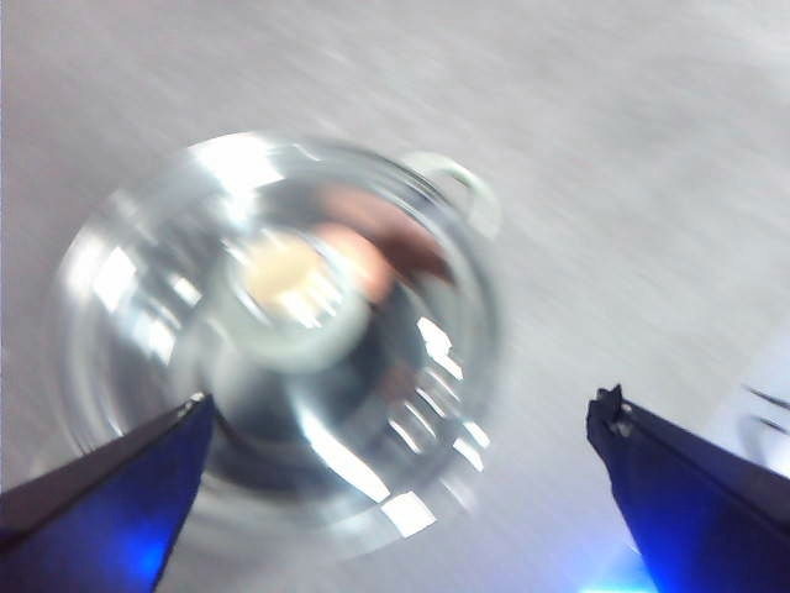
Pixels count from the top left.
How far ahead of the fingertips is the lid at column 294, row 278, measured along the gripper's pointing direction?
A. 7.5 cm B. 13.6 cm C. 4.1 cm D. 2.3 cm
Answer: B.
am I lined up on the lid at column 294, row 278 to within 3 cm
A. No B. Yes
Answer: A.
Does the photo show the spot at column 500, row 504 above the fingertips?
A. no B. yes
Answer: A.
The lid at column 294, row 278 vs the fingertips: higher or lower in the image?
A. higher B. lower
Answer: A.
